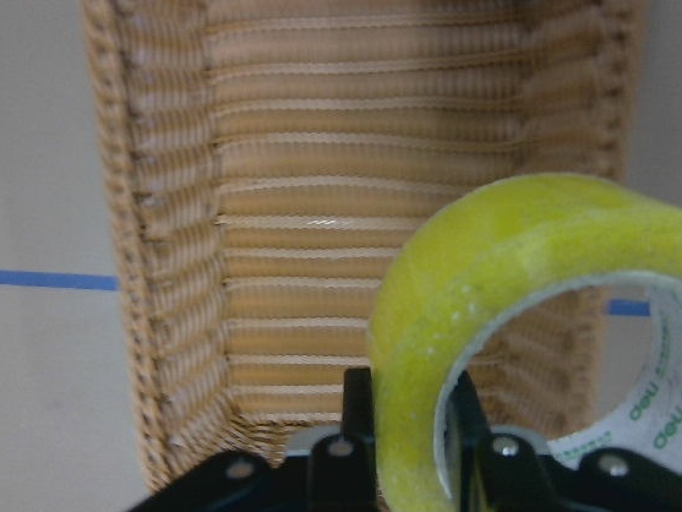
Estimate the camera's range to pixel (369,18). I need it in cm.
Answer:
around 31.3 cm
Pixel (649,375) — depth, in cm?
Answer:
around 17.5 cm
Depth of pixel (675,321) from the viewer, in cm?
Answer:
around 15.9 cm
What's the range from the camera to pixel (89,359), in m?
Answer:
around 0.391 m
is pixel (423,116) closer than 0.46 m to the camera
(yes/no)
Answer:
yes
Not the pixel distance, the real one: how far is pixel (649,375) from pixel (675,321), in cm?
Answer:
around 2.5 cm
